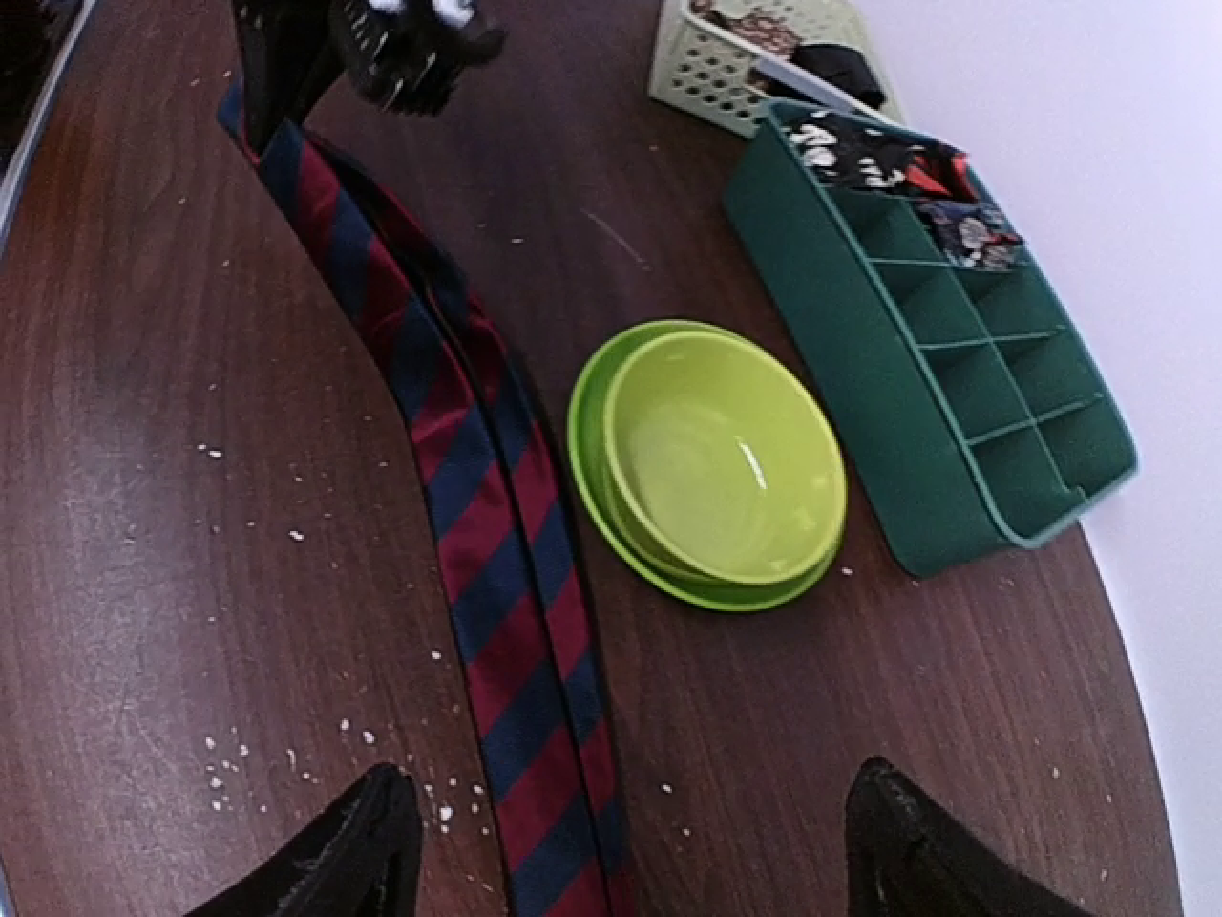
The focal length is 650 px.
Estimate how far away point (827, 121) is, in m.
0.374
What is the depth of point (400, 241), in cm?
26.1
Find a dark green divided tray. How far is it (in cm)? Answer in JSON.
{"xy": [974, 411], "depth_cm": 37.9}
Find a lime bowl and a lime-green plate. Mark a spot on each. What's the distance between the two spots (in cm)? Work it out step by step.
Lime bowl: pixel (722, 453), depth ≈ 30.7 cm
Lime-green plate: pixel (583, 457), depth ≈ 27.6 cm
Gap in the image plane ≈ 6.4 cm
Depth gap = 30.7 − 27.6 = 3.1 cm
Straight-line distance = √(gap in the image plane² + depth gap²) = √(6.4² + 3.1²) = 7.1 cm
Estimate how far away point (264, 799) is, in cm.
18.7
